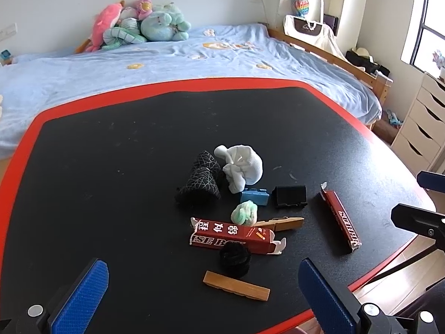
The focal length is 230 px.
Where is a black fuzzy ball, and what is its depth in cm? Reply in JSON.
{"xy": [235, 259], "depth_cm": 19.5}
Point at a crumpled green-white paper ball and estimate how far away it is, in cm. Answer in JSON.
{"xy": [244, 213], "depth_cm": 22.5}
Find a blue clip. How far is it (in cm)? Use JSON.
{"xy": [255, 195], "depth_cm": 25.0}
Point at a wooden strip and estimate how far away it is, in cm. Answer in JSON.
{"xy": [236, 285], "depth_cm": 19.0}
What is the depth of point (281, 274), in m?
0.202
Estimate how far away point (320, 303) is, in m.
0.082
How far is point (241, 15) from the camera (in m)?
1.253
